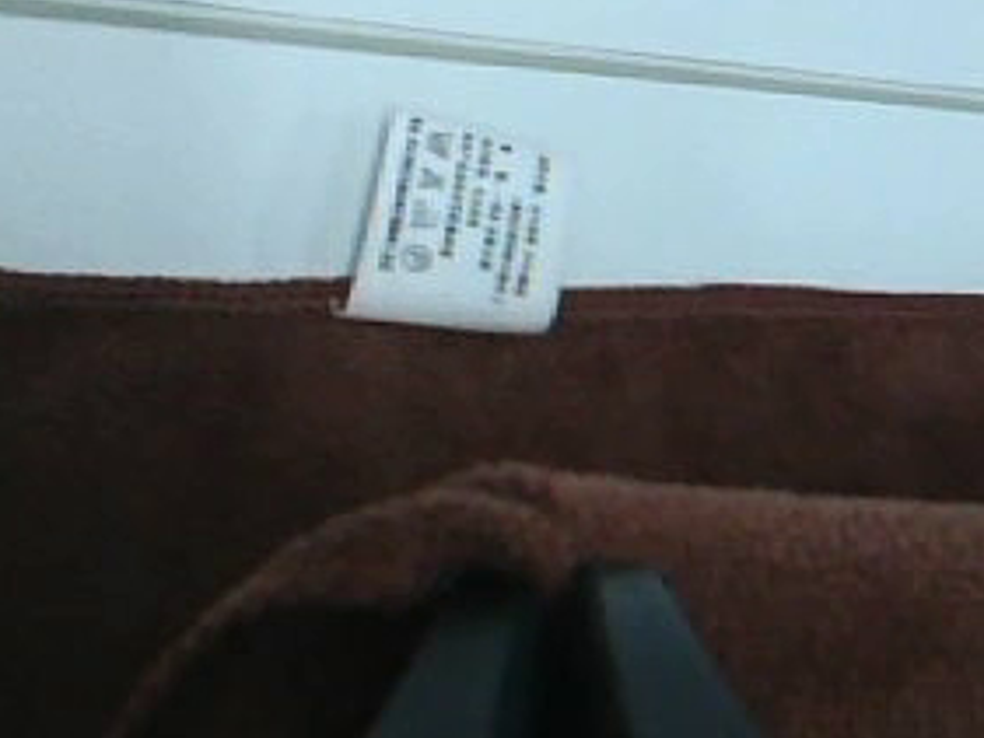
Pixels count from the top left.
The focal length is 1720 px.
What's the grasp width for the small white printed tag in centimeters? No need to be exact.
Answer:
3
Where along the depth axis is the small white printed tag, counting from the camera in centimeters? No need to be exact.
Answer:
23
